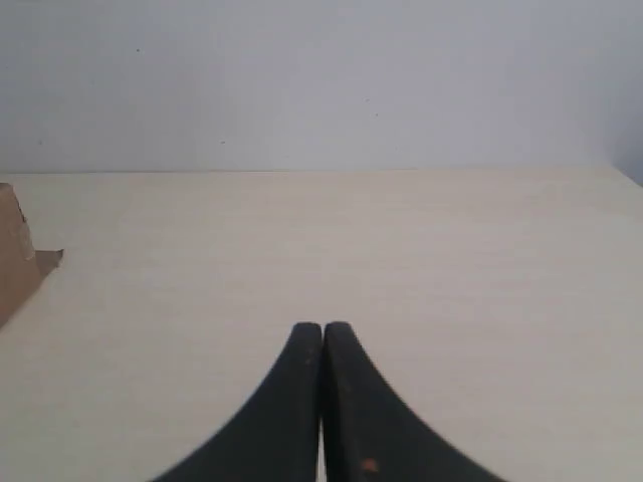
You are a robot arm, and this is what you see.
**How far laterally do the gripper fingers have to travel to be aligned with the box at 25,266?
A) right by 26.0 centimetres
B) left by 26.0 centimetres**
B

**how far ahead of the gripper tips is the box at 25,266 along its axis
A) 30.7 centimetres
B) 46.5 centimetres
C) 70.5 centimetres**
A

